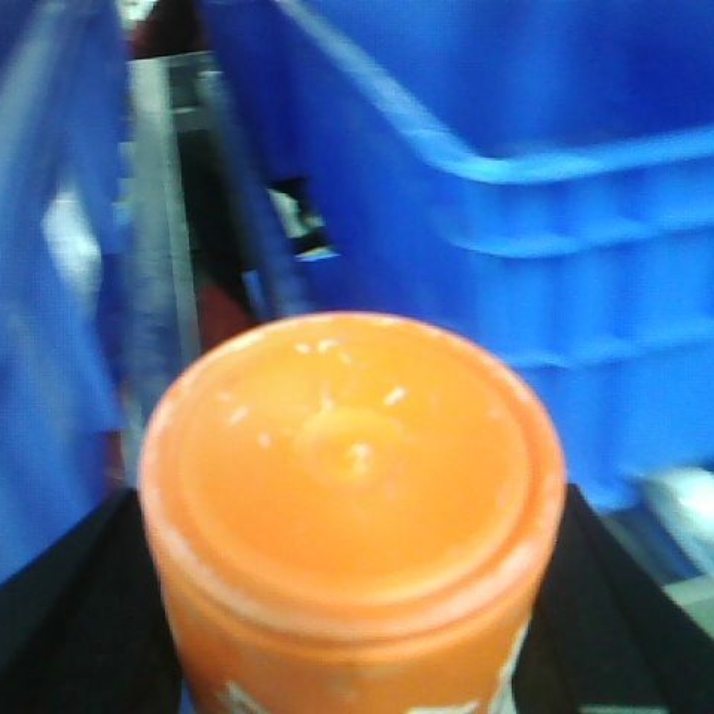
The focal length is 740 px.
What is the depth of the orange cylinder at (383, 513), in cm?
8.0
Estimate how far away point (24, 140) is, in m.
0.26
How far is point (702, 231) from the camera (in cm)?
24.3
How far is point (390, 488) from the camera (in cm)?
7.9
